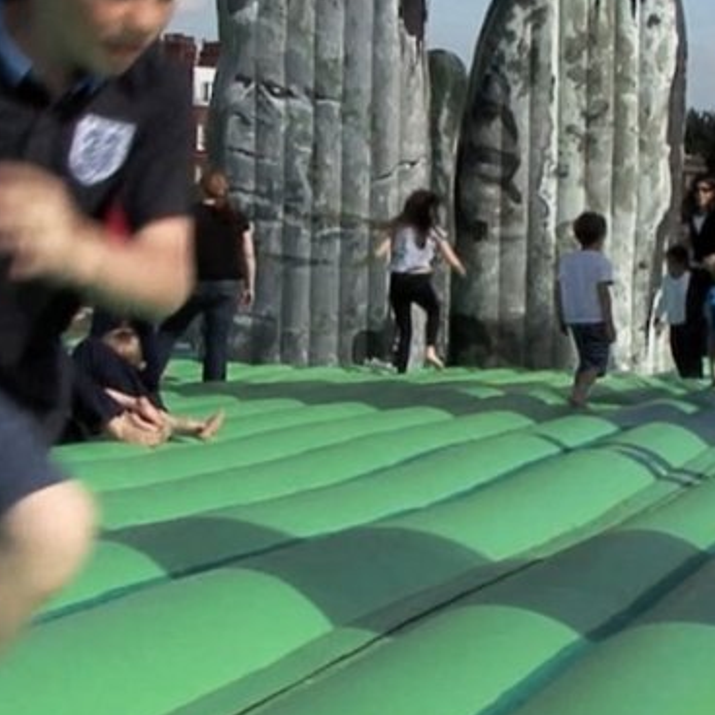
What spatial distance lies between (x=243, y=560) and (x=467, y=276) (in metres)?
8.12

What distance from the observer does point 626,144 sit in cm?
1232

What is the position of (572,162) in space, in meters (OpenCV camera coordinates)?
(1.12, -1.02, 12.31)

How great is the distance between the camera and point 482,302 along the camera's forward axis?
1241 centimetres

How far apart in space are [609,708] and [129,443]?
3.77 m

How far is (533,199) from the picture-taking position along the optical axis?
12.3 m

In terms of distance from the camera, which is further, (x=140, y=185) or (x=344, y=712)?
(x=344, y=712)

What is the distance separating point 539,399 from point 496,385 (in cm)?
84

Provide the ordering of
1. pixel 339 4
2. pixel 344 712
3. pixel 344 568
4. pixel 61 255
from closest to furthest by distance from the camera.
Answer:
pixel 61 255
pixel 344 712
pixel 344 568
pixel 339 4

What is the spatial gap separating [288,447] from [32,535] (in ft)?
15.7

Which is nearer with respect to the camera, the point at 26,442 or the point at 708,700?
the point at 26,442

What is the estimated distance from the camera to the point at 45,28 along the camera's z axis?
2.14m

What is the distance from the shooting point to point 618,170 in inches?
486

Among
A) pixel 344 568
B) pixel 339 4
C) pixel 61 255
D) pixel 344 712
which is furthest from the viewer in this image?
pixel 339 4

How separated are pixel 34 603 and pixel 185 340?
11.0 meters

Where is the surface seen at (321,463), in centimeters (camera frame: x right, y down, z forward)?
(-9, 28, 625)

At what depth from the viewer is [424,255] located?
36.9 ft

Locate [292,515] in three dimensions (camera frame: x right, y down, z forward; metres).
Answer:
(-0.14, 0.34, 5.07)

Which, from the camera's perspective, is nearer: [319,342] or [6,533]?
[6,533]

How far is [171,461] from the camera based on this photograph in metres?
6.26

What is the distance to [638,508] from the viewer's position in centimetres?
580

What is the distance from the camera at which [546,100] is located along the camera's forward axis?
483 inches

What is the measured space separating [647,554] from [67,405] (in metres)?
2.52
